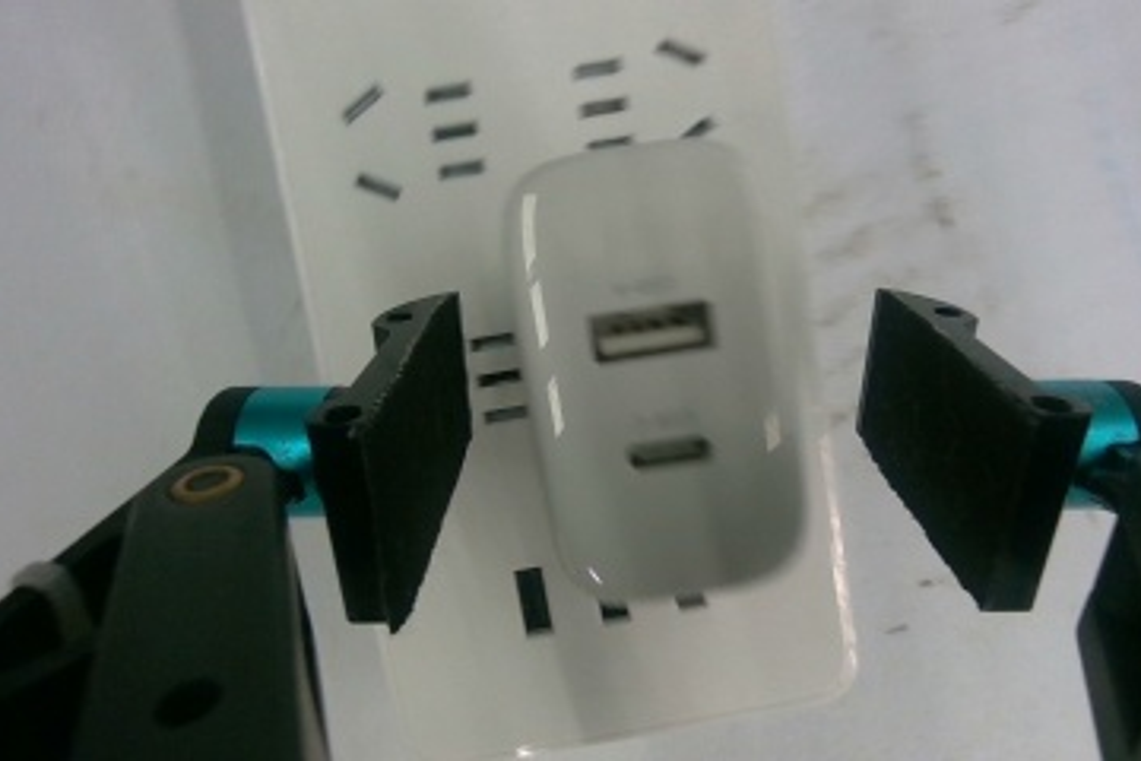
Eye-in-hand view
How wide is the adapter @ (660, 394) where the fingers would close on it? Reply in plain English. Answer: The real width of the adapter @ (660, 394) is roughly 3.9cm.
Tell me how long the adapter @ (660, 394) is, end to end. Reply in plain English. Answer: The longest measurement of the adapter @ (660, 394) is around 7.4cm.
